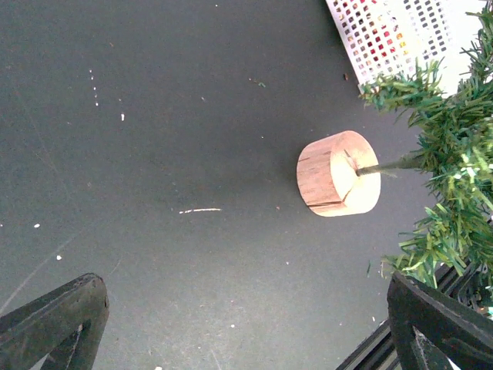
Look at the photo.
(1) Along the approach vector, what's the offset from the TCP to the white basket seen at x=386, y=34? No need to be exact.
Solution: I'd say 14 in.
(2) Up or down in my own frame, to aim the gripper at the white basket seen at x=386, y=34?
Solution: The gripper should go up.
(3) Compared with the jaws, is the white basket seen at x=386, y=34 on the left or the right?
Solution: Right!
